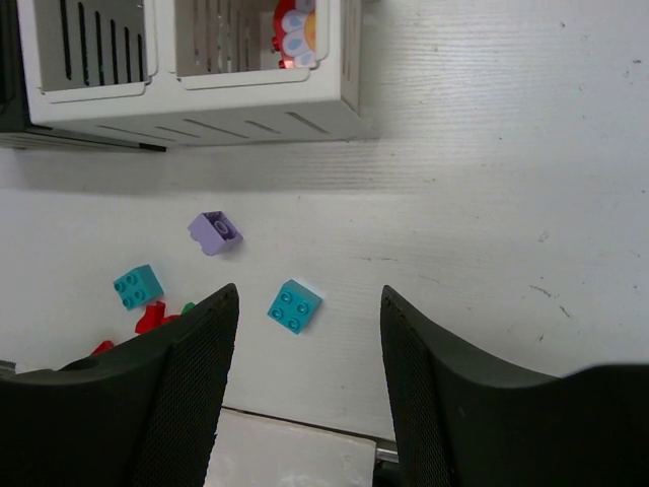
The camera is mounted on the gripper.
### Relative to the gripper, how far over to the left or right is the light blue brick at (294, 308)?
Left 0.7 inches

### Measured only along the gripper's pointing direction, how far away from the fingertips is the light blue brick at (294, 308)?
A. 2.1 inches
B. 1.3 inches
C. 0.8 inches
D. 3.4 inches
D

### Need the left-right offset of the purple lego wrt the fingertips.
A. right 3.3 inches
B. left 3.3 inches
B

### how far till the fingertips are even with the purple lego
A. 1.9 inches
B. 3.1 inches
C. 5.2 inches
C

